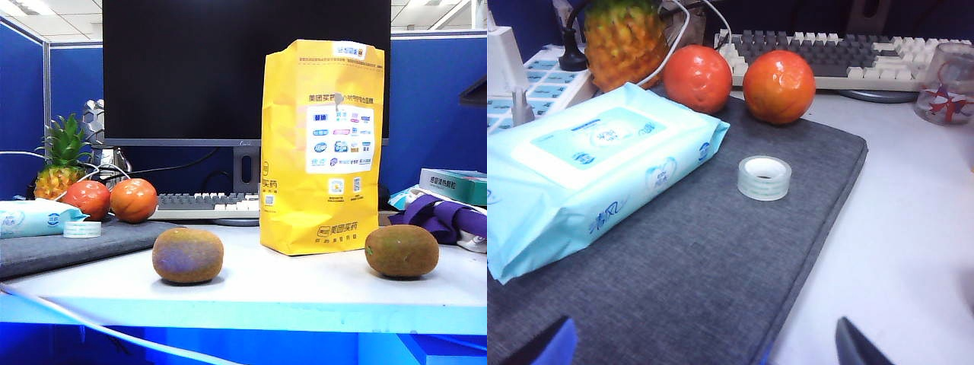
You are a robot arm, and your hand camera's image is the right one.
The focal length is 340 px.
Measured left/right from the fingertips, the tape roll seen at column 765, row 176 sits 3.1 centimeters to the right.
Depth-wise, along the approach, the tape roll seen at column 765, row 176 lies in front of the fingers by 19.5 centimeters.
